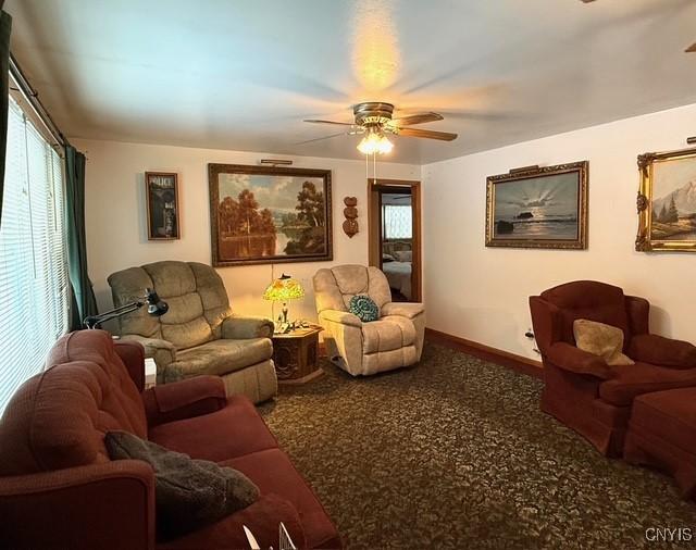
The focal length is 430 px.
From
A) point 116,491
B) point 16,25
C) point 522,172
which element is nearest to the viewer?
point 116,491

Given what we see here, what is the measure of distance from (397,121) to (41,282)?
7.72ft

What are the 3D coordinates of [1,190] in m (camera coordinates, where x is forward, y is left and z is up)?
(1.04, 0.84, 0.20)

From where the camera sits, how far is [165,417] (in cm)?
226

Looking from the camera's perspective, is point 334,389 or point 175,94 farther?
point 334,389

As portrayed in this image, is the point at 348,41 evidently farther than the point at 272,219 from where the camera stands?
No

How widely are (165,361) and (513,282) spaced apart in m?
3.47

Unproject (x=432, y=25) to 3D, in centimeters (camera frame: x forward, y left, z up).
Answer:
(183, -36, 106)

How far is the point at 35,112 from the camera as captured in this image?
246 cm

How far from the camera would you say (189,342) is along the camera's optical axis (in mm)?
3719

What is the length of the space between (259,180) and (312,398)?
241 cm

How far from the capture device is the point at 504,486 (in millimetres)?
2398

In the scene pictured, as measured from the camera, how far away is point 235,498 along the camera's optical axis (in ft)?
4.21

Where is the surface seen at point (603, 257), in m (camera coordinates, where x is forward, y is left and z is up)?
(3.77, -2.23, 0.16)

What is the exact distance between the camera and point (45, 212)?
8.86 ft

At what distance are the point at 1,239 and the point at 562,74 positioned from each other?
9.52ft

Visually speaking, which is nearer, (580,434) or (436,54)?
(436,54)

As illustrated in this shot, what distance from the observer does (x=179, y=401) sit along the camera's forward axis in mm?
2293

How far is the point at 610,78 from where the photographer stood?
2.55 m

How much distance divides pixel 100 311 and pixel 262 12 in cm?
337

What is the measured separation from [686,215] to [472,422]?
2.19 metres

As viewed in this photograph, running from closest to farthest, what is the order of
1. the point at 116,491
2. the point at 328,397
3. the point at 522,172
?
the point at 116,491
the point at 328,397
the point at 522,172

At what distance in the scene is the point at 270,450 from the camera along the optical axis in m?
1.90
